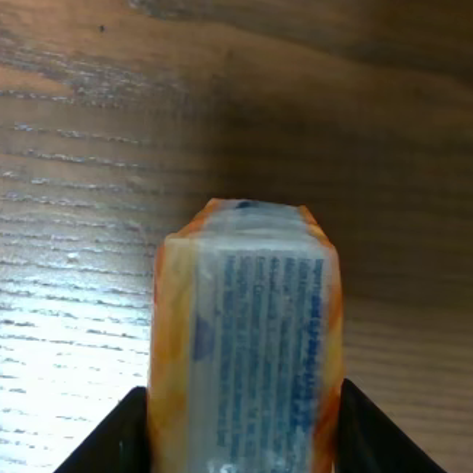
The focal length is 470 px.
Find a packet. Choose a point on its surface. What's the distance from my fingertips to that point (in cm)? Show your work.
Where the fingertips would meet: at (230, 424), depth ≈ 9.5 cm
Packet: at (246, 320), depth ≈ 7.1 cm
Ahead = object depth - fingertip depth = 7.1 - 9.5 = -2.4 cm
Right of the fingertips ≈ 0.2 cm
Down from the fingertips ≈ -2.4 cm
Total distance = √(ahead² + right² + down²) = √((-2.4)² + 0.2² + (-2.4)²) = 3.4 cm
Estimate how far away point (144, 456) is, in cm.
7.7
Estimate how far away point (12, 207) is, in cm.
11.4
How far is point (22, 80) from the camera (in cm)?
10.8
